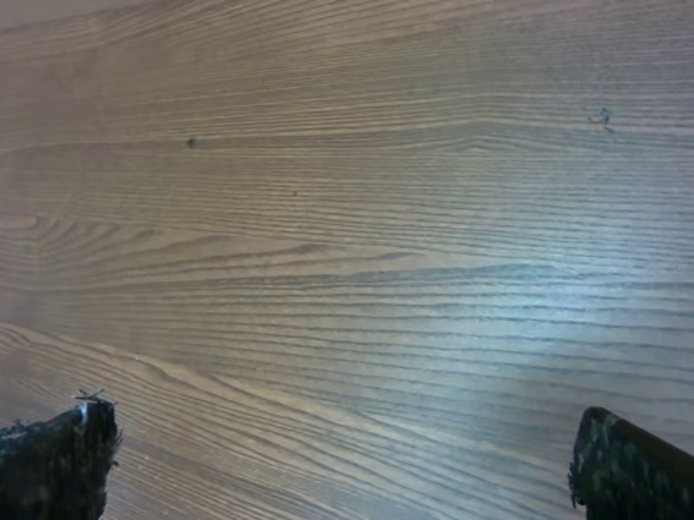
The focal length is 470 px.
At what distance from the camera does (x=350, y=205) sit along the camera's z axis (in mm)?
374

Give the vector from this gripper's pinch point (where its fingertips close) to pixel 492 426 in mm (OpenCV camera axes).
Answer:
(94, 74, 209)

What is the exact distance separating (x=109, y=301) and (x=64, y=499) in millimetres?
428

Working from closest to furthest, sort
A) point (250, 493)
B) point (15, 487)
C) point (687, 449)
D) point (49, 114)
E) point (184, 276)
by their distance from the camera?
point (15, 487) < point (687, 449) < point (250, 493) < point (184, 276) < point (49, 114)

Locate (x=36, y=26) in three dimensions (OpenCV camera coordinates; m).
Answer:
(-0.405, -0.305, 0.607)

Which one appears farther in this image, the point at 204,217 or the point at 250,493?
the point at 204,217

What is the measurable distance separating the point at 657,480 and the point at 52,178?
61.8 cm

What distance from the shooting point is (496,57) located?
0.346 metres

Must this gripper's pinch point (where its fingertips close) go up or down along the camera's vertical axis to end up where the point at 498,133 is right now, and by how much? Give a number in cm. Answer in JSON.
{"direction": "up", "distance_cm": 12.5}

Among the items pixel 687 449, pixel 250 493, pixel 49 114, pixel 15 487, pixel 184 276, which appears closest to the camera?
pixel 15 487

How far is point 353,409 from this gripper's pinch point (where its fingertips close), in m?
0.260

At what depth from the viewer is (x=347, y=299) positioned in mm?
361

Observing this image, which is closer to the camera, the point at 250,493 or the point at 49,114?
the point at 250,493

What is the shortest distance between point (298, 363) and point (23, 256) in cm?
38.0

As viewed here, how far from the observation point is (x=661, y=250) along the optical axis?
28.2cm

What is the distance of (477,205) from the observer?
332 millimetres

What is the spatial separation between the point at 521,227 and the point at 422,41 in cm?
17.3

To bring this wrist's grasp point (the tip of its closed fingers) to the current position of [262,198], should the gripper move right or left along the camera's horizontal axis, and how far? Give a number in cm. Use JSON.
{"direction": "left", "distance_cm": 7.4}

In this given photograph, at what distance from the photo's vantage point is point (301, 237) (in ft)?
1.269

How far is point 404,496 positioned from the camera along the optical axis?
0.319 m

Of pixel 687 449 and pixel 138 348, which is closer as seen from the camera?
pixel 687 449

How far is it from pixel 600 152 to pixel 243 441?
33.8 cm

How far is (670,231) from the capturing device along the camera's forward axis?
0.282 meters

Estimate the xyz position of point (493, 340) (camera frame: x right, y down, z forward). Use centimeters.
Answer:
(9.8, 5.4, 31.3)

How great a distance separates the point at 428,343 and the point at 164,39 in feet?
1.395

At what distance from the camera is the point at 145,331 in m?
0.439

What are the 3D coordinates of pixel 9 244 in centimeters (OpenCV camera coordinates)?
(-39.7, -1.8, 54.9)
